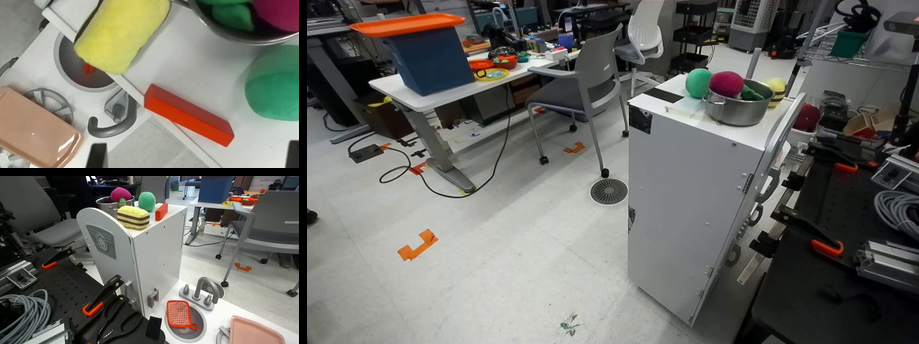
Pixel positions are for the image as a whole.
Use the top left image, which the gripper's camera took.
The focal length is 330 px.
How long is it, the red block at 189,115? Reply in plain English.
=> I'd say 9.4cm.
Range to the red block at 189,115? Reply in plain English.
=> The depth is 30.1cm.
